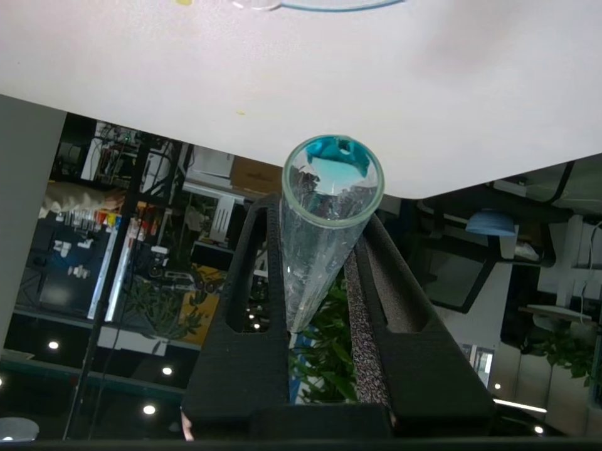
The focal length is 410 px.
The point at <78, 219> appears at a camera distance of 2.09 meters.
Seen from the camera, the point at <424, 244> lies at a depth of 2.29 meters.
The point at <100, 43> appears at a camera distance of 0.26 meters.
